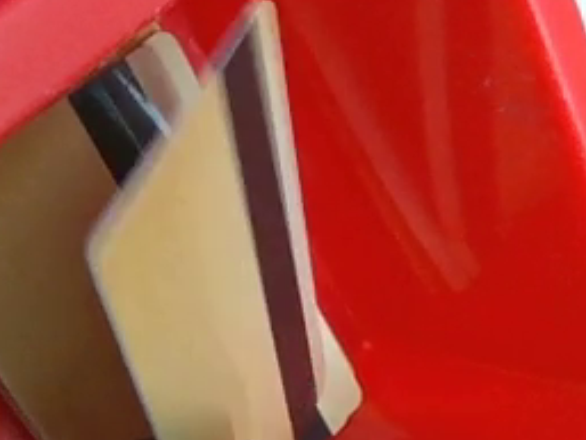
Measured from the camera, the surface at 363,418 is 19.8 centimetres away.
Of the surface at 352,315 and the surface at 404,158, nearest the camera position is the surface at 404,158.
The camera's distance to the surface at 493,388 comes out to 18.3 centimetres.
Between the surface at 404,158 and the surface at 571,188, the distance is 2.8 centimetres.
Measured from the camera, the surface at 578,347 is 16.8 centimetres away.
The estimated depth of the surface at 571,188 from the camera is 14.9 centimetres.
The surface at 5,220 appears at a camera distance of 15.5 centimetres.
